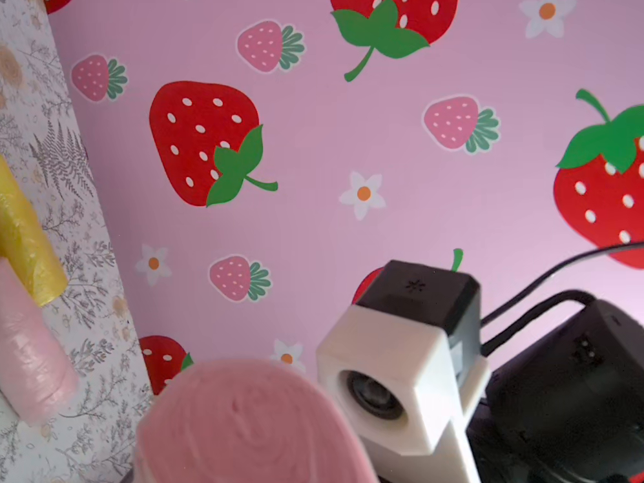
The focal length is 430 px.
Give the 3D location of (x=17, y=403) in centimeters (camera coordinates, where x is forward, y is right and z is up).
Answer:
(33.2, -26.5, -13.1)

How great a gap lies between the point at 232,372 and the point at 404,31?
610 millimetres

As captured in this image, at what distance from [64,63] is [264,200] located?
36.0 cm

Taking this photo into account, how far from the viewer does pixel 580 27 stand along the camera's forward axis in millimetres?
607

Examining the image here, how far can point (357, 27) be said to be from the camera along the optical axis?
616 mm

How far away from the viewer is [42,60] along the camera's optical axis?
53.6cm

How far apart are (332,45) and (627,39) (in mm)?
352

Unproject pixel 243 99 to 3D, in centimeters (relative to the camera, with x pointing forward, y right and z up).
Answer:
(62.5, -11.7, 18.6)

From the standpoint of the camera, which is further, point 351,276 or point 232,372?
point 351,276

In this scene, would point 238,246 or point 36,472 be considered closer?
point 36,472

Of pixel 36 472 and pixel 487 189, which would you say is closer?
pixel 36 472

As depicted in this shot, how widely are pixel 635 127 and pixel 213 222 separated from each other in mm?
552

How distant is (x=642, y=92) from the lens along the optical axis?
0.61 metres

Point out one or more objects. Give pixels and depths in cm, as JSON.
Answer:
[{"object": "loose yellow roll", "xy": [13, 226], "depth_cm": 34.8}]

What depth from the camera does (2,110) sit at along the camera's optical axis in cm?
43.6

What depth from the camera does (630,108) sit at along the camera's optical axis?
609 mm

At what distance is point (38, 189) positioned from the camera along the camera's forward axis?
1.505ft

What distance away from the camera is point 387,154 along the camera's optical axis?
24.51 inches
